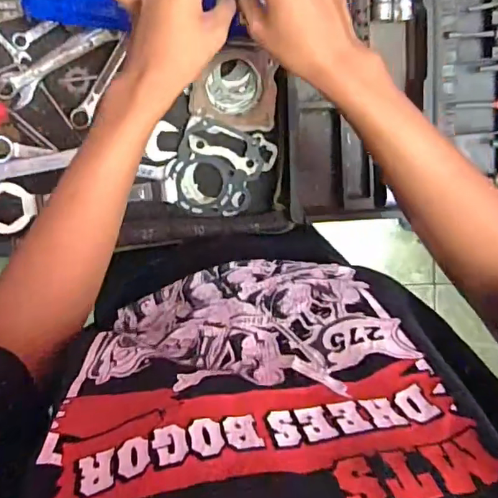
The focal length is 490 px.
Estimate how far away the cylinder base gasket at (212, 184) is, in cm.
59.6
